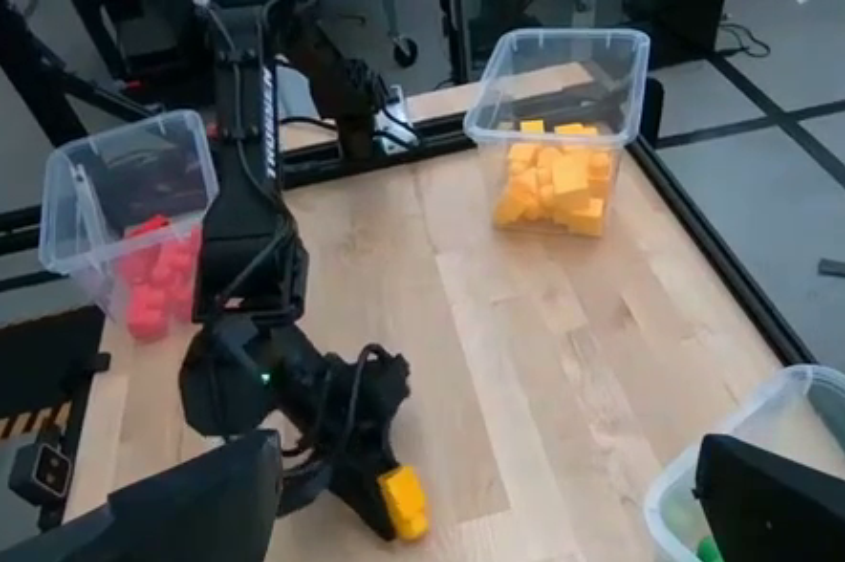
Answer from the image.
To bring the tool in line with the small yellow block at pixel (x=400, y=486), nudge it left.
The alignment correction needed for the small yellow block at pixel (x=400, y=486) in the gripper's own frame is 43 mm left and 235 mm down.
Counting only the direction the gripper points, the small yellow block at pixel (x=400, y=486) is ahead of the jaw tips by 347 mm.
